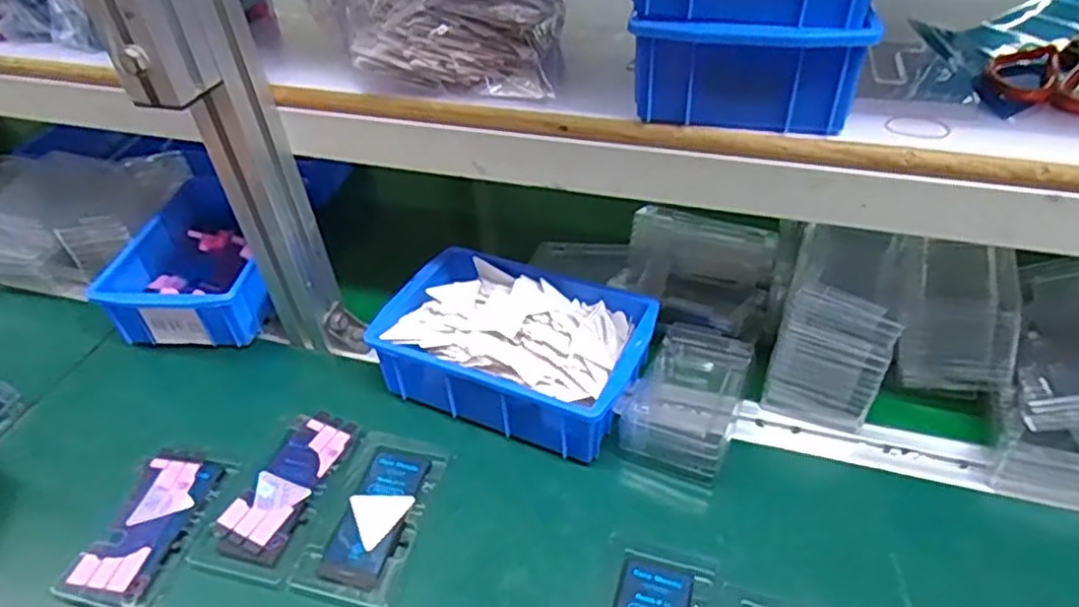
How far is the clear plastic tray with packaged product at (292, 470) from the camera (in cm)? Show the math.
Edges: (324, 411), (231, 576)
Physical size ≈ 13.7 cm
Apparent size = √((324 − 231)² + (576 − 411)²) = 189 px
Focal length ≈ 700 px
Depth = focal length × physical size ÷ apparent size = 700 × 13.7 ÷ 189 = 50.7 cm
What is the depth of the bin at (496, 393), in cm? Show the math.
Edges: (392, 297), (630, 384)
Physical size ≈ 20.5 cm
Apparent size = √((630 − 392)² + (384 − 297)²) = 253 px
Depth = focal length × physical size ÷ apparent size = 700 × 20.5 ÷ 253 = 56.7 cm
